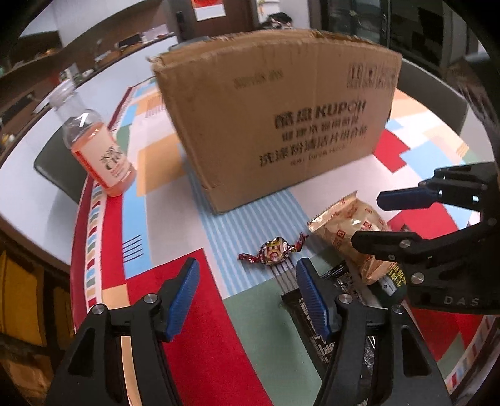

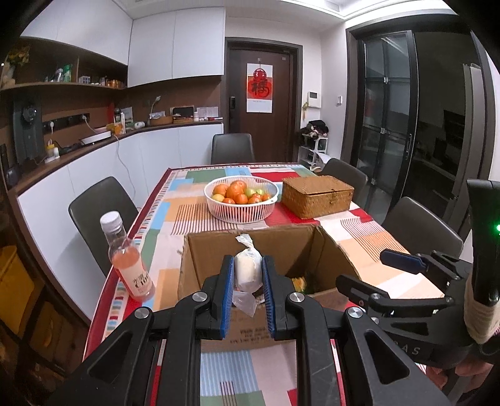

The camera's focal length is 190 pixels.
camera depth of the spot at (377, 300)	99mm
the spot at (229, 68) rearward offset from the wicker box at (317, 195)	1282mm
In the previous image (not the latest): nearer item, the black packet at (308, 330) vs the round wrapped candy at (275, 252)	the black packet
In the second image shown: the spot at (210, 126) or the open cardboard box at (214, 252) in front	the open cardboard box at (214, 252)
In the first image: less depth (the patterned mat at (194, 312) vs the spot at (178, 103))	the spot at (178, 103)
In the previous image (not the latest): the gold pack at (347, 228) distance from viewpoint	141mm
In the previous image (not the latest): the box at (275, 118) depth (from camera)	128mm
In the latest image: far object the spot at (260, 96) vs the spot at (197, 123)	the spot at (260, 96)
